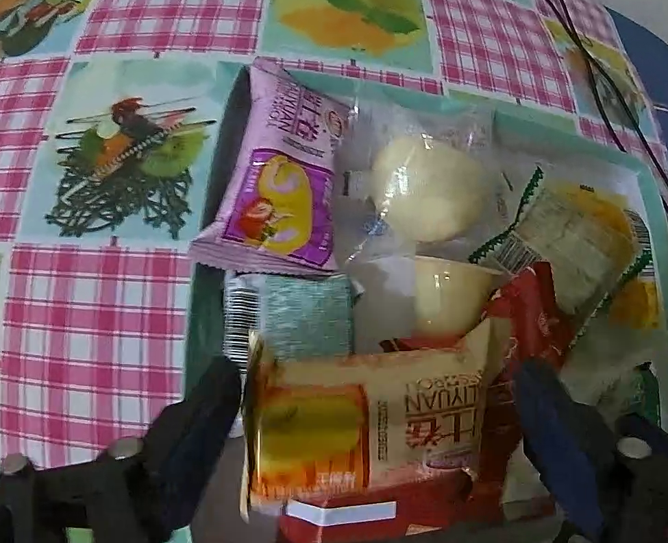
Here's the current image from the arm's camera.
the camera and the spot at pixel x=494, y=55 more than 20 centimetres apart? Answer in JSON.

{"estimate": true}

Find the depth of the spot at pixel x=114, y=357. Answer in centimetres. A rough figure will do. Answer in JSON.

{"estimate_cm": 17}

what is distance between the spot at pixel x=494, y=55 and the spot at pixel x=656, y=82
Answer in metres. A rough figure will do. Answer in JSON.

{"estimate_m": 0.26}

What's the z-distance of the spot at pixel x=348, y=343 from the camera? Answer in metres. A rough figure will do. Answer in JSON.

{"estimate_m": 0.17}

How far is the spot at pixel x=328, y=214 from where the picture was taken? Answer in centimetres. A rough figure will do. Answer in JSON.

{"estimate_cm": 17}

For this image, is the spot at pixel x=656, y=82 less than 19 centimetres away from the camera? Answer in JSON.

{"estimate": false}

